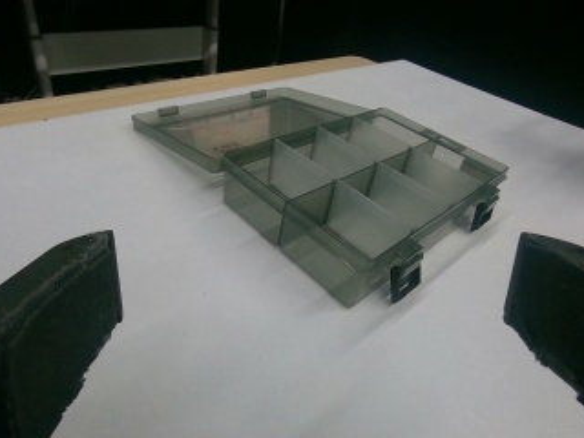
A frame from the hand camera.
The straight-line distance between the white table at (192, 320) and the spot at pixel (353, 232) is 122 mm.
Ranking the white table at (192, 320) and the spot at pixel (300, 238) by depth, the farther comes out as the spot at pixel (300, 238).
From the lens, the spot at pixel (249, 303) is about 224 mm away.
